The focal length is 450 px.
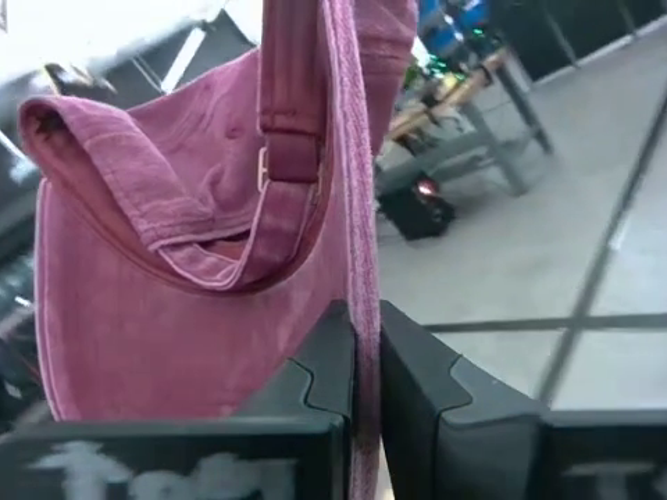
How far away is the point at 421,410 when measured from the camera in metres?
0.067

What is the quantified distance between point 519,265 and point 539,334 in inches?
23.25

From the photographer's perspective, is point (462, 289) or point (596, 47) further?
point (596, 47)

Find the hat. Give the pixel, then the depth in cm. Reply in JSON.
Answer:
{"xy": [203, 250], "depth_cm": 19.1}

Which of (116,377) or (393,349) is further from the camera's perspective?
(116,377)

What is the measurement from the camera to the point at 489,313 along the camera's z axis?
7.978ft

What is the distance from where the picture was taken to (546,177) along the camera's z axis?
3193mm

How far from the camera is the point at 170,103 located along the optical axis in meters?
0.216

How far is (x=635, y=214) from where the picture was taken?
7.549 ft

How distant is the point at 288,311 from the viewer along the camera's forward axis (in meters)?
0.166

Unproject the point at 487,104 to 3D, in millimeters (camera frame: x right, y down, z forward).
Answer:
(1244, -1176, 3651)

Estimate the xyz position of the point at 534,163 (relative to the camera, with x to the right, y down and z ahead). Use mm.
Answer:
(1553, -671, 3488)

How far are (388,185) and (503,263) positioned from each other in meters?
1.138

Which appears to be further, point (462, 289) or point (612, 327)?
point (462, 289)

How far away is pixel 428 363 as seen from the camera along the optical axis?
0.238 ft

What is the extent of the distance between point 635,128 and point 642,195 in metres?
0.827

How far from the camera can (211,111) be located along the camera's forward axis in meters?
0.208

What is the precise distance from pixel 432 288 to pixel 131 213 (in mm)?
2924
